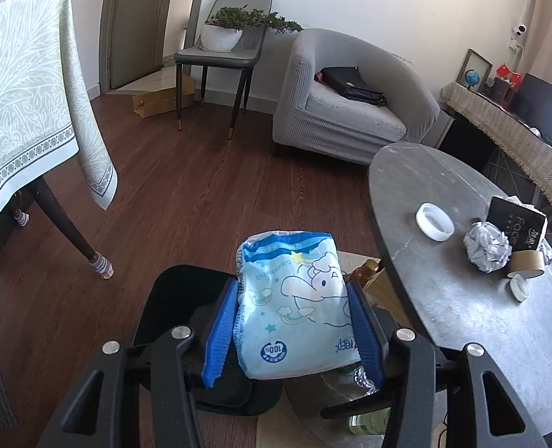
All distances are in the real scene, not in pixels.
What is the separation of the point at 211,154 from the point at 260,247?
110.3 centimetres

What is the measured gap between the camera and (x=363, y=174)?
50.55 inches

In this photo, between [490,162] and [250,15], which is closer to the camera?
[250,15]

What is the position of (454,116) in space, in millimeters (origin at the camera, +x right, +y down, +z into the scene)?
(1136, -694, 1201)

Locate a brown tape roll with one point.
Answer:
[529,263]

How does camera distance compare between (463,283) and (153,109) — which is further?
(153,109)

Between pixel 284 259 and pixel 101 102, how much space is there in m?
2.10

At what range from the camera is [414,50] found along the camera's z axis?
3.734ft

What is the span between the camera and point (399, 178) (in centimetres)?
25.6

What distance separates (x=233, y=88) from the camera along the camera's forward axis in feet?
4.93

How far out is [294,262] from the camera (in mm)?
120

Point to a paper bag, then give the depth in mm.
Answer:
(380, 289), 324 mm

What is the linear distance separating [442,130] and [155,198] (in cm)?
165.6

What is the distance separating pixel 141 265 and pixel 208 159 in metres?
0.60

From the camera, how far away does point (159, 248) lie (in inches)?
28.72

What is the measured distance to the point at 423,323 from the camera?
13.2cm

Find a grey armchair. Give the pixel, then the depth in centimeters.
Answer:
(351, 101), 100.9 centimeters

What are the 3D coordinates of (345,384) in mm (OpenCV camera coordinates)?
(138, 337, 431)

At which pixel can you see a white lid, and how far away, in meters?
(433, 221), 0.208 meters

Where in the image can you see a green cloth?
[21, 113]

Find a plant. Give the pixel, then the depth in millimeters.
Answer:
[234,17], 850 millimeters

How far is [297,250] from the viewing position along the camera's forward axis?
0.12 metres

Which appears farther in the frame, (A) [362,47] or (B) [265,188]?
(A) [362,47]
